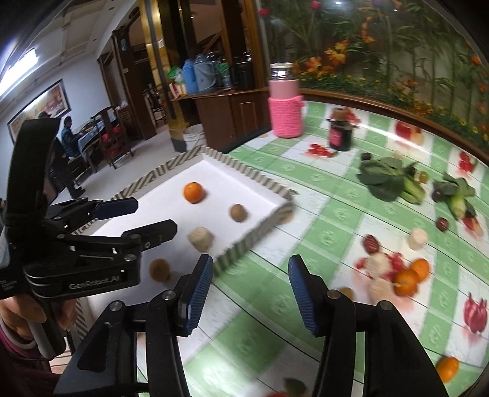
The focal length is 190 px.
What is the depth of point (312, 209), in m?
0.253
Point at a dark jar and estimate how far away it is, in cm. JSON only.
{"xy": [340, 131], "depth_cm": 33.3}
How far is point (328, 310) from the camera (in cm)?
6.1
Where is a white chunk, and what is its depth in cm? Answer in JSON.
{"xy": [377, 265], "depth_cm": 15.7}
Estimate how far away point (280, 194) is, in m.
0.247
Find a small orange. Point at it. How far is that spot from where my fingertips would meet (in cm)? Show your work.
Where the fingertips would meet: at (251, 262), depth ≈ 12.9 cm
Small orange: at (194, 192), depth ≈ 26.8 cm
Ahead = object depth − fingertip depth = 26.8 − 12.9 = 13.9 cm
Right of the fingertips ≈ -8.2 cm
Down from the fingertips ≈ -6.3 cm
Straight-line distance = √(ahead² + right² + down²) = √(13.9² + (-8.2)² + (-6.3)²) = 17.3 cm
